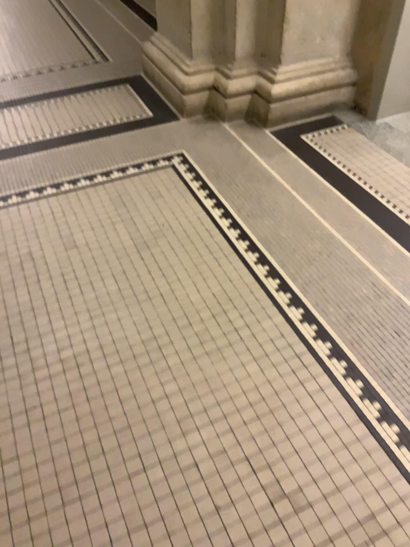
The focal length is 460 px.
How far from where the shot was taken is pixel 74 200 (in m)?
2.13

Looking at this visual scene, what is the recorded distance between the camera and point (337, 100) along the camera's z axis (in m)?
2.58

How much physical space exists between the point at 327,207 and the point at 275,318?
27.8 inches

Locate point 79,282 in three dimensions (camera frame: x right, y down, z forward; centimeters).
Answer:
(-47, 5, 174)

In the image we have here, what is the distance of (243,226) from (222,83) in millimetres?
1040

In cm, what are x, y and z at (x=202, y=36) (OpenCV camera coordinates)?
(-1, -127, 251)

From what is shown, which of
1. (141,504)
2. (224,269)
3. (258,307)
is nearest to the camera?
(141,504)

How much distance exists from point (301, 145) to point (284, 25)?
0.59 meters

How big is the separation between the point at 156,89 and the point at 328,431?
2432 mm

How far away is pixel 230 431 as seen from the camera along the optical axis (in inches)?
51.5

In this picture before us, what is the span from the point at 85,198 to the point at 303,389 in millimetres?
1332

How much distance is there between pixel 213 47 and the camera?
2527 millimetres

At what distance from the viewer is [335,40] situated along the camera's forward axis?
8.00 ft

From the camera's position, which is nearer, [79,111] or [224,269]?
[224,269]

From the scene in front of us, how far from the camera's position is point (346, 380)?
1.41 metres

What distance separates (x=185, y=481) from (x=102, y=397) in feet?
1.18

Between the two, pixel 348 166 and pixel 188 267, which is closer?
pixel 188 267

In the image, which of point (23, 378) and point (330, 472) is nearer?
point (330, 472)

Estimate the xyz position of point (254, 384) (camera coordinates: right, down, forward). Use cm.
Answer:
(15, 36, 141)

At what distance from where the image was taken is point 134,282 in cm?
174

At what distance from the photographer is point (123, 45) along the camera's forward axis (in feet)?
12.0

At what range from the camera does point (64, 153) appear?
2.44 m

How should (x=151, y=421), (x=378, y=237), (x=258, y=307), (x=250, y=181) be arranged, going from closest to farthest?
(x=151, y=421) → (x=258, y=307) → (x=378, y=237) → (x=250, y=181)
